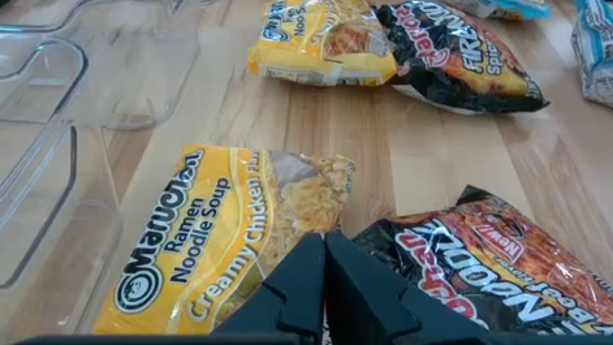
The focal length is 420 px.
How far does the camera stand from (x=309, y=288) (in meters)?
0.073

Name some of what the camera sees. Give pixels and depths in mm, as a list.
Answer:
- black-red packet (500, 271): 202 mm

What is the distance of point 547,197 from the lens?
0.287 m

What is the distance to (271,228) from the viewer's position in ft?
0.696

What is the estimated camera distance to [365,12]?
0.362m

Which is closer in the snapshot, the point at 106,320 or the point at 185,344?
the point at 185,344

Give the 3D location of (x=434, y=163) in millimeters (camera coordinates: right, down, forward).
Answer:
(89, -6, 304)

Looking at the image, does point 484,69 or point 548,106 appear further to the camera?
point 548,106

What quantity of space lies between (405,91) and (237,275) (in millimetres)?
213

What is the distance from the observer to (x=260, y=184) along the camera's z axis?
0.235 meters

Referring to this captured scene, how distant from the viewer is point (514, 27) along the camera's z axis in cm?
45.6

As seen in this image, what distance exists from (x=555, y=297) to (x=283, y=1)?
326mm

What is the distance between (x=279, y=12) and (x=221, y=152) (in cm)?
17.9

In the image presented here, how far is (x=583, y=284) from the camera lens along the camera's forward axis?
0.202 metres

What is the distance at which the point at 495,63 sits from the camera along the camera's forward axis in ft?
1.086

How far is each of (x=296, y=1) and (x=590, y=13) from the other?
0.838 feet

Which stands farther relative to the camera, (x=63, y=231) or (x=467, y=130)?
(x=467, y=130)

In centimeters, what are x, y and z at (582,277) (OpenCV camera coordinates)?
(13.1, 5.0, 20.6)
